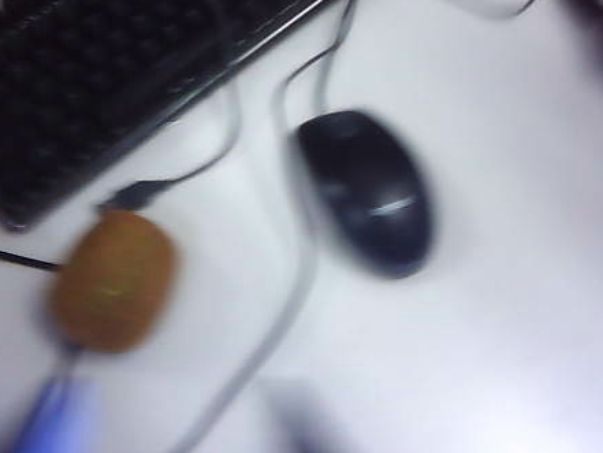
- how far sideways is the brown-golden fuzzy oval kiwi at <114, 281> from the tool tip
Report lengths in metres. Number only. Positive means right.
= -0.050
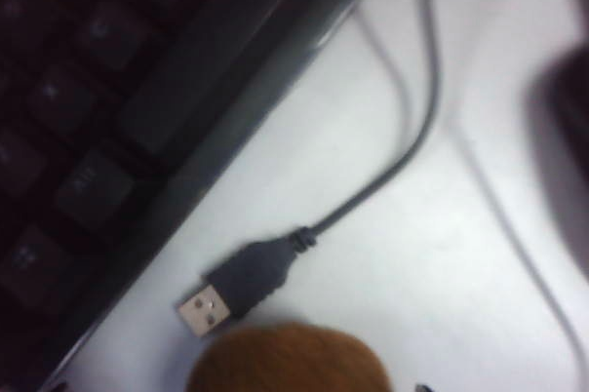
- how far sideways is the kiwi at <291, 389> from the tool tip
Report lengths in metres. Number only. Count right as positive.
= 0.011
